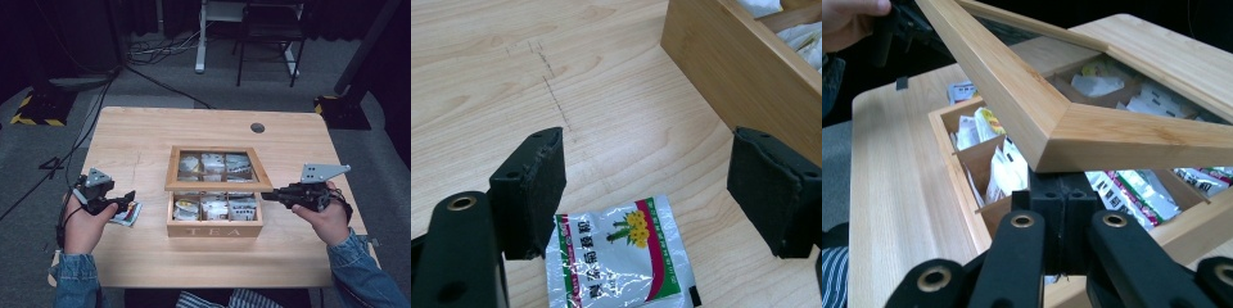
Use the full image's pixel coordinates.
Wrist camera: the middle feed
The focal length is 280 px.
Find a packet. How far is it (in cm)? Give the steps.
Pixel: (621, 263)
Edge pixels: (546, 264), (685, 250)
Size in pixels = sqrt((685 - 546)^2 + (264 - 250)^2) = 140 px
True size ≈ 8.1 cm
Distance from the camera = focal length * true size / size in pixels = 280 * 8.1 / 140 = 16.2 cm
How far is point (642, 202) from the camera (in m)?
0.18
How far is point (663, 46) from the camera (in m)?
0.27
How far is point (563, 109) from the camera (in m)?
0.22
